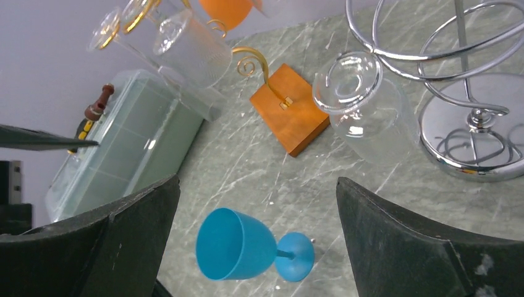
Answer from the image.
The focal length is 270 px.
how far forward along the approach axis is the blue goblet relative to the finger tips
2.3 cm

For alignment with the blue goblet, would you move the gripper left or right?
left

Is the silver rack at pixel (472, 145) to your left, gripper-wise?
nope

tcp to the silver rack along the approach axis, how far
13.3 cm

